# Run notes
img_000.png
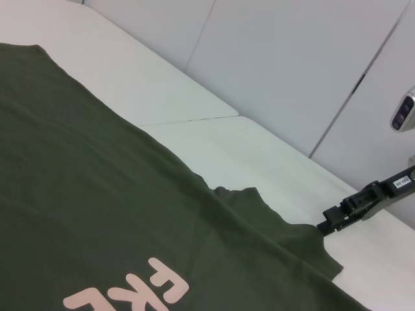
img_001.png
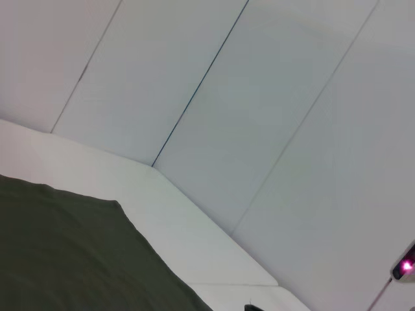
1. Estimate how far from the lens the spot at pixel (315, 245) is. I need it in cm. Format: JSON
{"estimate_cm": 94.7}
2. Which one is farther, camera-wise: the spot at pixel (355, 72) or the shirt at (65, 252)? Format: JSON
{"estimate": "spot at pixel (355, 72)"}
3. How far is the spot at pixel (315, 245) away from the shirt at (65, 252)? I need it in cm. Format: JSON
{"estimate_cm": 61.0}
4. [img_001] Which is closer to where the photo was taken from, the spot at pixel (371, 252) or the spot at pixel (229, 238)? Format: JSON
{"estimate": "spot at pixel (371, 252)"}
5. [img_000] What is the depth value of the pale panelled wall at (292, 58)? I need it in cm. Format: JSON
{"estimate_cm": 84.9}
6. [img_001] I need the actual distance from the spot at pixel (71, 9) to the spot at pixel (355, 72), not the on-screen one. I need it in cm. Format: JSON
{"estimate_cm": 68.8}
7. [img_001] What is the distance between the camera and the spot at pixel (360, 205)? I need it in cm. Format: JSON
{"estimate_cm": 90.1}
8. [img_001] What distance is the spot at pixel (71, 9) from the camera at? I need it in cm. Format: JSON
{"estimate_cm": 90.3}
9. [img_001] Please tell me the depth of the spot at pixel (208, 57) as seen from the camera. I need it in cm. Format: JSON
{"estimate_cm": 122.0}
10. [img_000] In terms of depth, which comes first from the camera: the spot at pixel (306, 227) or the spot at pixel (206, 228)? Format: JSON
{"estimate": "spot at pixel (206, 228)"}
